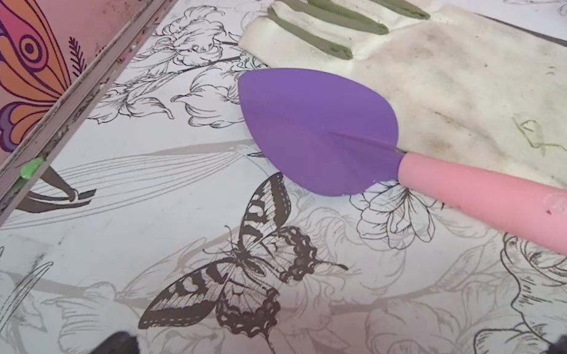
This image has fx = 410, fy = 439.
As far as I can tell, the spot at (256, 338) is 18.5 cm from the camera.
From the spot at (256, 338) to the spot at (326, 257) it is 4.4 cm.
Of the spot at (529, 106) and the spot at (495, 46), the camera is farther from the spot at (495, 46).
In the real scene, the spot at (529, 106) and the spot at (476, 80) are separated by 3.4 cm, point to point.
As the crow flies, the spot at (97, 310) to the spot at (293, 50) is 17.4 cm.
The spot at (97, 310) is at a depth of 20.7 cm.
The depth gap between the spot at (326, 257) and the farther spot at (476, 80) is 3.4 cm.
Seen from the camera, the spot at (293, 50) lies at a depth of 27.2 cm.
